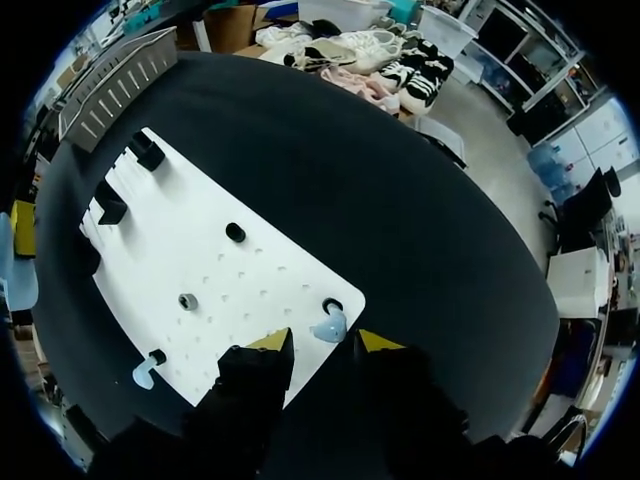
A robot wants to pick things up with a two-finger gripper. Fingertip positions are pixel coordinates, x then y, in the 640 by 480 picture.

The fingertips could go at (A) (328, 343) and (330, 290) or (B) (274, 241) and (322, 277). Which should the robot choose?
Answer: A

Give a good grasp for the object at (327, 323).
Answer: [[303, 302], [356, 331]]

